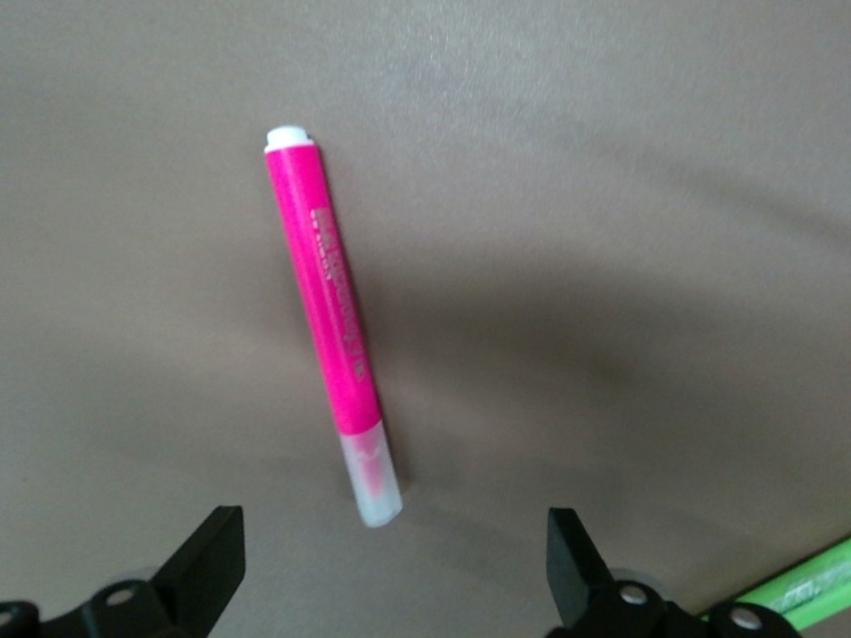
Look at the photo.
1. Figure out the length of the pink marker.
around 5.5 inches
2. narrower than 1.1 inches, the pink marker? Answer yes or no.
yes
